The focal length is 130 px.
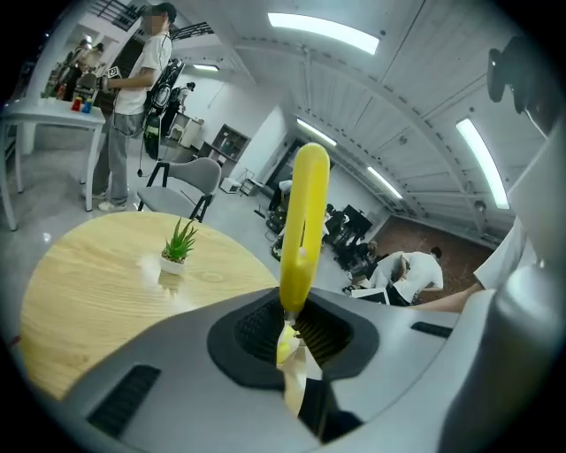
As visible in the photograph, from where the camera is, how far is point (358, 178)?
4.345 metres

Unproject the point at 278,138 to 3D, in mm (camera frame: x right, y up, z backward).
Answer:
(-222, 2597, -3681)

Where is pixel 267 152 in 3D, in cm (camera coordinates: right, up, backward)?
(-54.6, 216.0, -378.1)

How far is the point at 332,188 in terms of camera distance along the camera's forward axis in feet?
15.200

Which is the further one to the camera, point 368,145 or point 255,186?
point 255,186

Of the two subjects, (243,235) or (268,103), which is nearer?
(243,235)

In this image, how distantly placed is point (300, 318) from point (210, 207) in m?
2.295

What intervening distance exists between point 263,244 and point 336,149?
12.306 ft

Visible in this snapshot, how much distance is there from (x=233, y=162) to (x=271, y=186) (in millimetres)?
2325

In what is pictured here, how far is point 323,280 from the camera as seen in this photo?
89.79 inches

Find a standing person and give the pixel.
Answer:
(137, 98)

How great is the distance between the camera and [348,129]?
2.644 meters

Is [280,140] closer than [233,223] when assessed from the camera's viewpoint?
No

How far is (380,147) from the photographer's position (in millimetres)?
2390

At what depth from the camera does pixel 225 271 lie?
0.324m

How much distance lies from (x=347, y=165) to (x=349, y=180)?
0.554 m

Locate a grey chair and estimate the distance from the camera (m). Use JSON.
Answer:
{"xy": [190, 182], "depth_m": 0.959}

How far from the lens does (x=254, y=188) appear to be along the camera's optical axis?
12.514 feet

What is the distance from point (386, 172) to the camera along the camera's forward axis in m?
3.013
